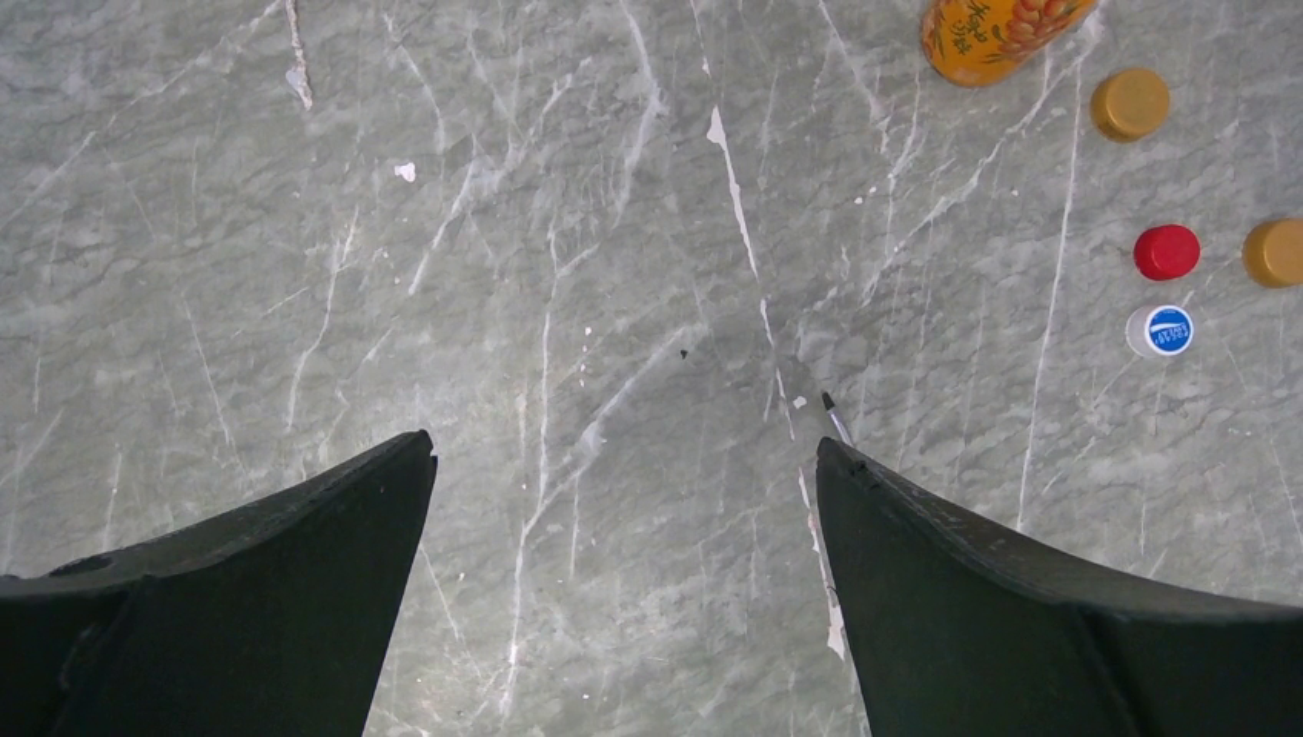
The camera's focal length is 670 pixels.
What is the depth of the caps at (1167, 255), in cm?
38.7
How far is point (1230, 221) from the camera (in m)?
0.393
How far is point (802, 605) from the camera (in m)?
0.383
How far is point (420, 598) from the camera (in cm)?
37.5
